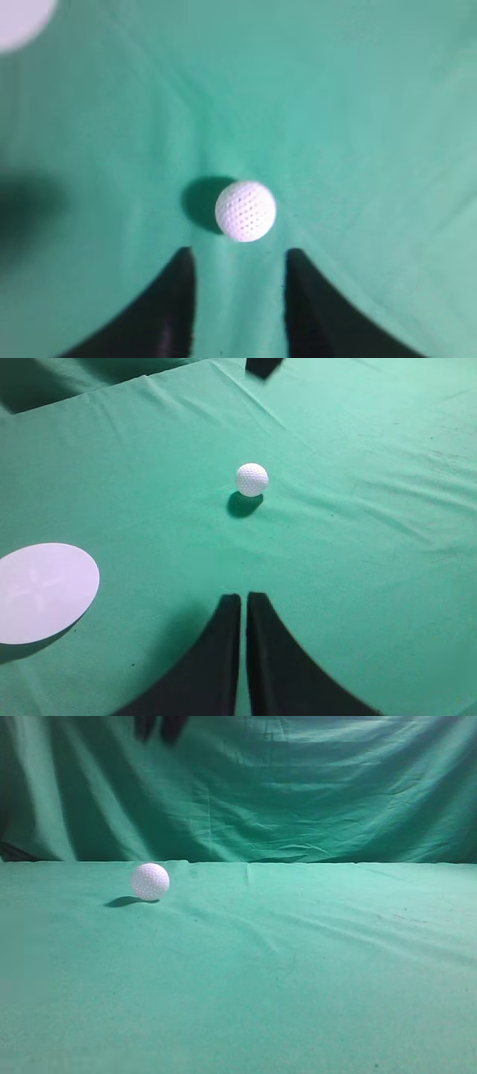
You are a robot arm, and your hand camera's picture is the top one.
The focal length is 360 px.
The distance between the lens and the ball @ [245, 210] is 9.7 inches.
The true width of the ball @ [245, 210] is 1.7 inches.
